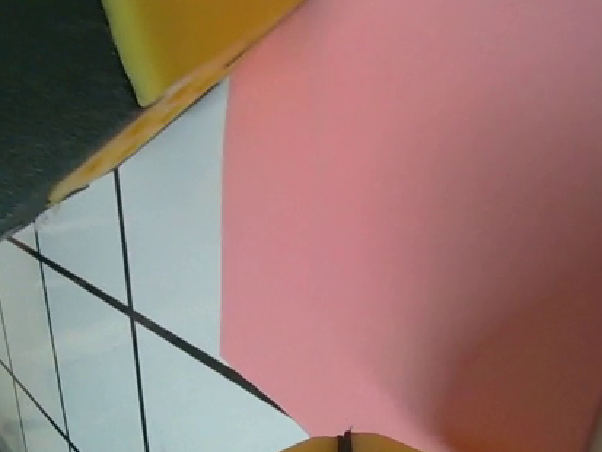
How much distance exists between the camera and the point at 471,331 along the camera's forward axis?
0.09 meters

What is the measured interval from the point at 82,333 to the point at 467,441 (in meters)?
0.20

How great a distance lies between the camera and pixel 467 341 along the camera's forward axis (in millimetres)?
95

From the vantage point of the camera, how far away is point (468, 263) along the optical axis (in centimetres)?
9.2

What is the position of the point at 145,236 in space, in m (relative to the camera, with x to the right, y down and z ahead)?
(-0.049, 0.004, 0.184)

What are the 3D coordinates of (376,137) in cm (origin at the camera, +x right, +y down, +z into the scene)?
(1.4, -1.6, 10.3)

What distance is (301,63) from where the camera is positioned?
0.12 metres

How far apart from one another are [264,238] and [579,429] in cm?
7.8

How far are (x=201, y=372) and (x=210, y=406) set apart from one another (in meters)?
0.01

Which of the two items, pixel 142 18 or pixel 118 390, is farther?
pixel 118 390

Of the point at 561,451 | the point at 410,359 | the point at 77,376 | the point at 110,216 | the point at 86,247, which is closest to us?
the point at 561,451

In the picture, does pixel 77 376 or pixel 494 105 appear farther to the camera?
pixel 77 376

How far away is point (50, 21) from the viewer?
0.279ft

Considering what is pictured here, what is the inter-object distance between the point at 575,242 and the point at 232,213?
8.6 centimetres

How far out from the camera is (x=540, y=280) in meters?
0.08

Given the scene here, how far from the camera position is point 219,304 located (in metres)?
0.16

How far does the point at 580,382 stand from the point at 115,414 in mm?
203

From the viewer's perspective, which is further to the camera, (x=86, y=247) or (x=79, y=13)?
(x=86, y=247)

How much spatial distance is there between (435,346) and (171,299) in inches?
3.97

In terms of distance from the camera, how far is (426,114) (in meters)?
0.09

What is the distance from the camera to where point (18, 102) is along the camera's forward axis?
0.09 metres

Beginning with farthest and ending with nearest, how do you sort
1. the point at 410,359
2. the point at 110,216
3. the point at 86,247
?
1. the point at 86,247
2. the point at 110,216
3. the point at 410,359

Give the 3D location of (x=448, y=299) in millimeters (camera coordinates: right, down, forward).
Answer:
(25, 13, 96)
